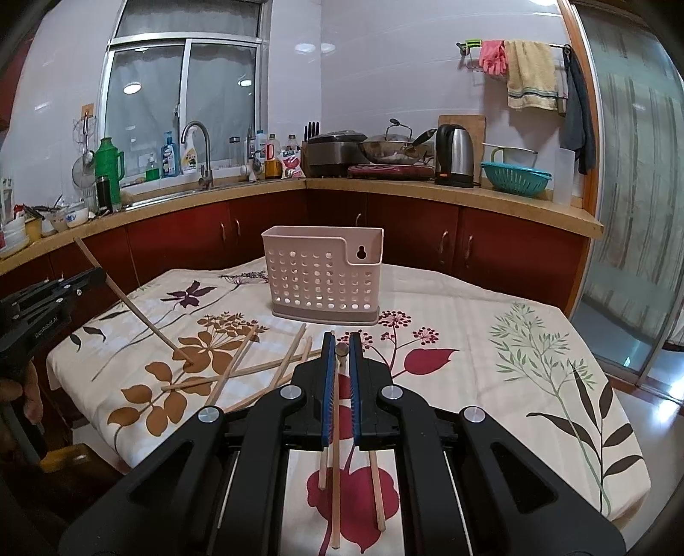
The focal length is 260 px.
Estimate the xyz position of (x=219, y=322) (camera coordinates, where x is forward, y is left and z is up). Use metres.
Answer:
(0.426, 0.217, -0.082)

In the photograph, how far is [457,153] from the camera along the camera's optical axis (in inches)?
30.56

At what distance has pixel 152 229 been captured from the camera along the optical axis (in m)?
0.73

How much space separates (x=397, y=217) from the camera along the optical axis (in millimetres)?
847

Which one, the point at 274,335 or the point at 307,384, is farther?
the point at 274,335

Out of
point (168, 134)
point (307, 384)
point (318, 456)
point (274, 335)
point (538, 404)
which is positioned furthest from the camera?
point (168, 134)

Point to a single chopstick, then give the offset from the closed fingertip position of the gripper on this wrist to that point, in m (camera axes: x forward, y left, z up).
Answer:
[336,449], offset (0.091, 0.008, -0.136)

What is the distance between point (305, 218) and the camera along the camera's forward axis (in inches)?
47.52

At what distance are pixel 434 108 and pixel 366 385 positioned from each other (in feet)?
4.76

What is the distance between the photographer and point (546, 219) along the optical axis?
1.624 feet

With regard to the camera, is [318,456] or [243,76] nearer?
[318,456]

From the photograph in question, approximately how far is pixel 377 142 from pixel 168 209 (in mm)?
869

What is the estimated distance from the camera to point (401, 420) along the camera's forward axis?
68mm

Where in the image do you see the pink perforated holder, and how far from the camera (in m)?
[324, 274], 0.400 m

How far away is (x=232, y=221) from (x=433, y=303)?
81.2 cm

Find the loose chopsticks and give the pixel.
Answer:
(257, 368)

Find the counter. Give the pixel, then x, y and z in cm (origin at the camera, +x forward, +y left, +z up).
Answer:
(499,202), at (58.2, -40.8, 19.0)

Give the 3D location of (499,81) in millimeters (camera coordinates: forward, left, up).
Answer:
(811, -730, 908)

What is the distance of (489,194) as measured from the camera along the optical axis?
663 mm

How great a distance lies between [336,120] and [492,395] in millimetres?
1836

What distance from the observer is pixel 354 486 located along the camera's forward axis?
0.597 feet
